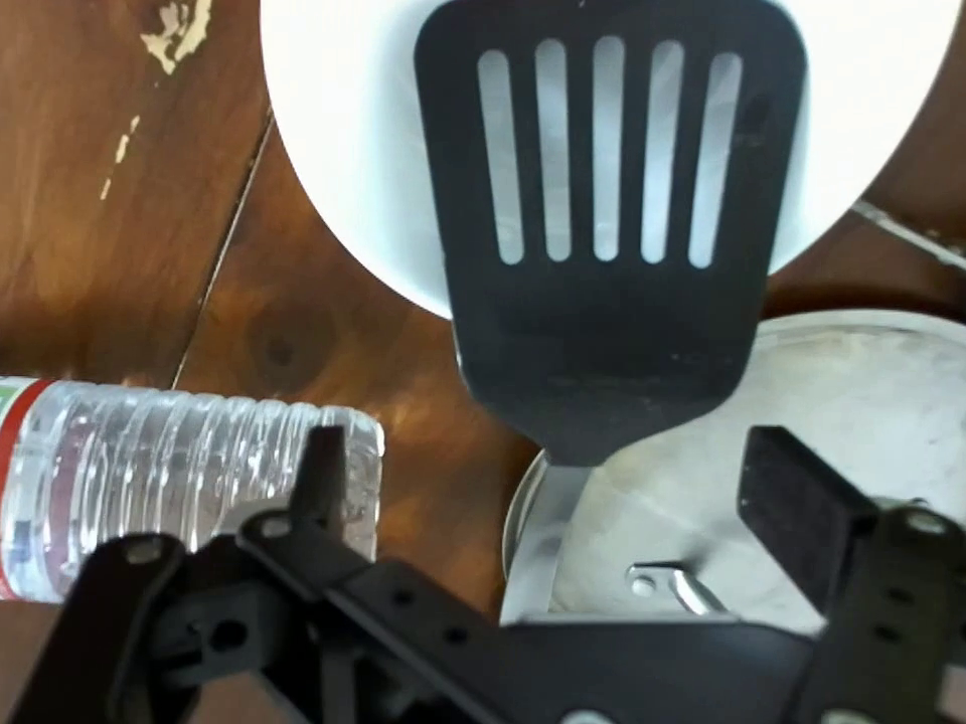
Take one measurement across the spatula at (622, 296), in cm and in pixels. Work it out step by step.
True size ~ 6.9 cm
Edge pixels: (450, 296), (762, 296)
Apparent size = 762 - 450 = 312 px
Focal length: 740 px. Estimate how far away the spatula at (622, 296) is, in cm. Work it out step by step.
Distance = focal length * true size / apparent size = 740 * 6.9 / 312 = 16.4 cm
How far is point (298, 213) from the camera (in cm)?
20.6
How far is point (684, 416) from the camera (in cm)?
17.2
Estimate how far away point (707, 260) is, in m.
0.17
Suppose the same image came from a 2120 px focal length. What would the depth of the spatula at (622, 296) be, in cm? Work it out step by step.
Distance = focal length * true size / apparent size = 2120 * 6.9 / 312 = 46.9 cm
